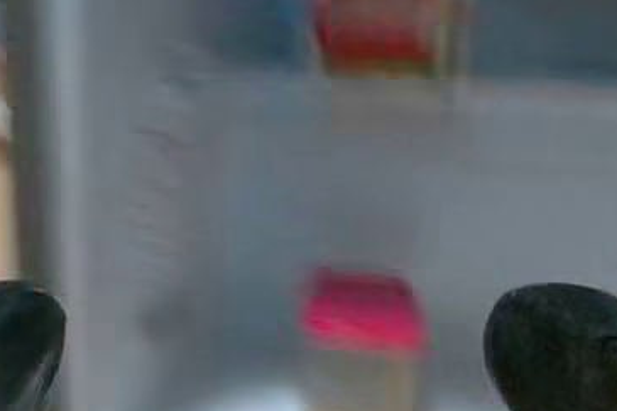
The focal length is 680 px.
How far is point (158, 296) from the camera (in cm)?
40.2
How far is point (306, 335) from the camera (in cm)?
40.0
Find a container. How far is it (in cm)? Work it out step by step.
Pixel: (364, 323)
Edges: (308, 351), (421, 360)
Apparent size = √((421 − 308)² + (360 − 351)²) = 113 px
Actual size ≈ 6.7 cm
Distance from the camera = focal length × actual size ÷ apparent size = 680 × 6.7 ÷ 113 = 40.3 cm
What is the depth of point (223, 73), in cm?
43.8
